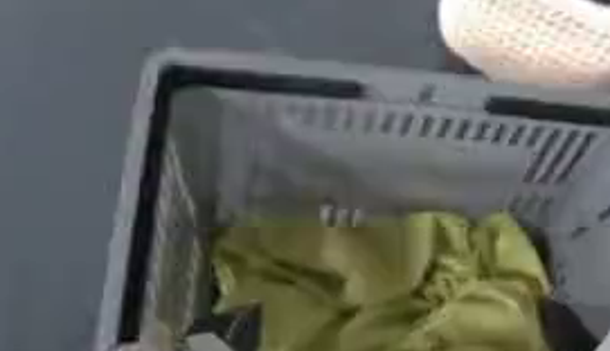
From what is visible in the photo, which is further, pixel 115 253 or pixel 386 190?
pixel 386 190

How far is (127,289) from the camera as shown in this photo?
501 mm

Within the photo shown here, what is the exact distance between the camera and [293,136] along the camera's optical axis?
2.162 ft

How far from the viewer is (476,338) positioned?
642 mm

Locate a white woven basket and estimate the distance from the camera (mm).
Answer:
(588,5), 702 mm

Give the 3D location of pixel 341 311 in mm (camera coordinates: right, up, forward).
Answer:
(34, -122, 676)

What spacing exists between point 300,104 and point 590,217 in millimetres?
294

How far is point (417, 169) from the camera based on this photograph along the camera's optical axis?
27.18 inches

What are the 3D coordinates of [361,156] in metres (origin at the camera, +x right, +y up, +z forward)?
(0.053, 0.018, 0.678)

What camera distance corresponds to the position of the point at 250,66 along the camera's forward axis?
0.598 m

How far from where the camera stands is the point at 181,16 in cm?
88.9

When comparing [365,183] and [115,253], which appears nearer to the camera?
[115,253]

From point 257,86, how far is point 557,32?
345 mm

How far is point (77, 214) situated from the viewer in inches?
29.01

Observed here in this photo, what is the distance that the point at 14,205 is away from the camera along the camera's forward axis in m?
0.735

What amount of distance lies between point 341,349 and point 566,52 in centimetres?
39.5

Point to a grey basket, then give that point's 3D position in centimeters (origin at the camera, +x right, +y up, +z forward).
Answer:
(160, 210), at (-10.5, -2.5, 56.5)

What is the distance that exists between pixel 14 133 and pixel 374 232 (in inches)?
14.89
